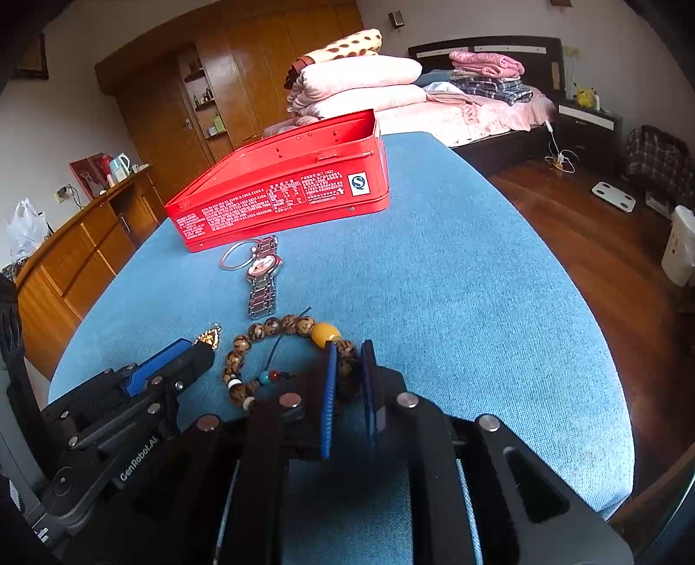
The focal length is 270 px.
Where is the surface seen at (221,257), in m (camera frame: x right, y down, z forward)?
(-0.132, -0.030, 0.257)

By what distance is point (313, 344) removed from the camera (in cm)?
14.6

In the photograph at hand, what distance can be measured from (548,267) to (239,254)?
0.864 ft

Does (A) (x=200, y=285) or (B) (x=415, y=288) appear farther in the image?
(A) (x=200, y=285)

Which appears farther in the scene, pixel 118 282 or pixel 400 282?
pixel 118 282

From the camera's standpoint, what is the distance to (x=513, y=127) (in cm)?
119.2

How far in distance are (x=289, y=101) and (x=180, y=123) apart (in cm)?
281.5

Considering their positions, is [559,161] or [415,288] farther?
[559,161]

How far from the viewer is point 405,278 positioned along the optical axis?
6.51 inches

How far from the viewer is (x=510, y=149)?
1.275 m

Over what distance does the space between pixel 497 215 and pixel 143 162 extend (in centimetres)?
439.5

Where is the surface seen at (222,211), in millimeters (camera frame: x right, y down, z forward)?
(-130, -76, 247)

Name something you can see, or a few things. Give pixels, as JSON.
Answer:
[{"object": "brown bead bracelet", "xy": [269, 330]}]

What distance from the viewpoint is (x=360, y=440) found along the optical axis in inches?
3.97

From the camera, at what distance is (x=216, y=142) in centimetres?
292.7

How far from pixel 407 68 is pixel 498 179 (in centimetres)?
82.1

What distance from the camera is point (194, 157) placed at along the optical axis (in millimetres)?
3098

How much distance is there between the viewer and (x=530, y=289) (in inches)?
5.20
